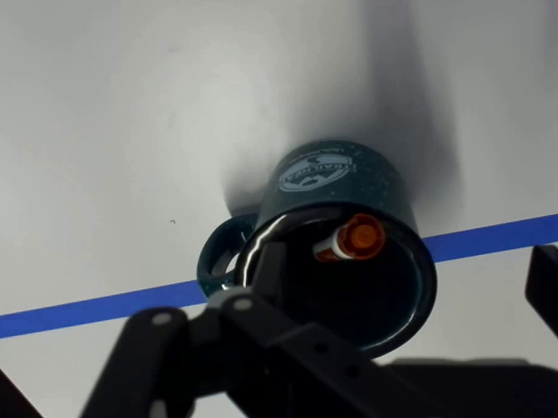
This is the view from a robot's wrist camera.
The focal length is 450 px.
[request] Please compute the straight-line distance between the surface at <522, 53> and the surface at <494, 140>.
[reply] 53 millimetres
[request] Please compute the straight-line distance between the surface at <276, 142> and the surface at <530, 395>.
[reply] 224 millimetres
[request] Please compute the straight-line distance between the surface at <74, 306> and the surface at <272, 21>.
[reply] 275 millimetres
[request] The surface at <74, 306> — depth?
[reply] 380 millimetres
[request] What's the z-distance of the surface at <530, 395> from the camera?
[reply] 82 millimetres
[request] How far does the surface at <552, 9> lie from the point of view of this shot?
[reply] 228 millimetres
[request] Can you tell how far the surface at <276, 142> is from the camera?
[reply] 287 millimetres
